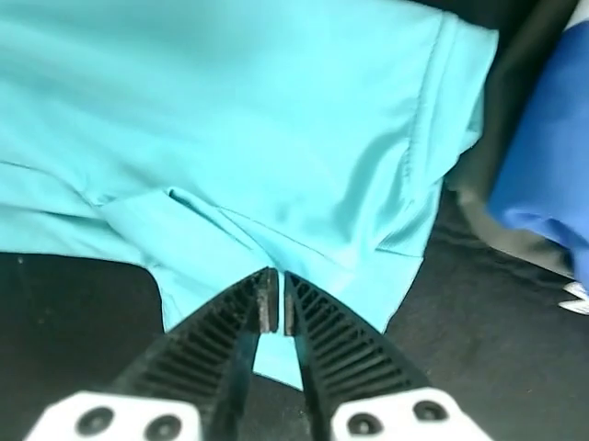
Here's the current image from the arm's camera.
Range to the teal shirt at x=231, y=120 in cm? 19.0 cm
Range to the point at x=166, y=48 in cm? 19.0 cm
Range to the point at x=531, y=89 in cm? 19.3 cm
